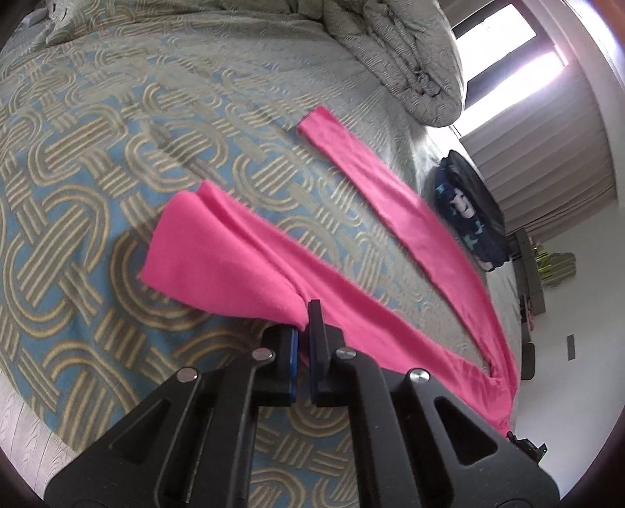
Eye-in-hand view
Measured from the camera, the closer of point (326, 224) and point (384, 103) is point (326, 224).
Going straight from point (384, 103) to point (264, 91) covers 40 centimetres.
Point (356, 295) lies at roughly 18 centimetres from the camera.
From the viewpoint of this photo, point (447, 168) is 44 centimetres away.
